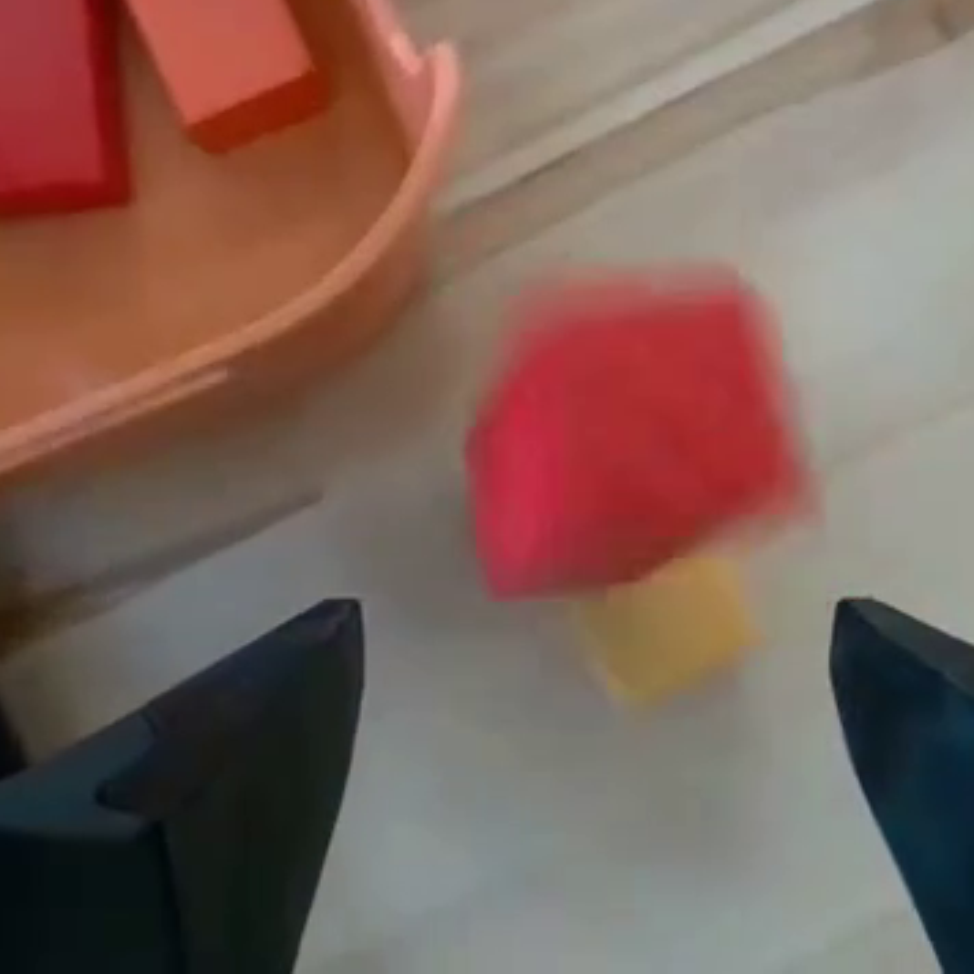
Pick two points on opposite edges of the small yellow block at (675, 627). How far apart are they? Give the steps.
Actual span ≈ 3.5 cm
Opposite edges: (593, 662), (744, 599)
Apparent span = sqrt((744 - 593)^2 + (662 - 599)^2) = 164 px
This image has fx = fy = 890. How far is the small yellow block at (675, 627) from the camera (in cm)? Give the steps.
Distance = focal length * actual span / apparent span = 890 * 3.5 / 164 = 19.0 cm
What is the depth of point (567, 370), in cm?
10.1
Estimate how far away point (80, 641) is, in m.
0.20
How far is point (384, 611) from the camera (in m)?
0.20
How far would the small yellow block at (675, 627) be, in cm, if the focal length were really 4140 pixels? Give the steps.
Distance = focal length * actual span / apparent span = 4140 * 3.5 / 164 = 88.4 cm
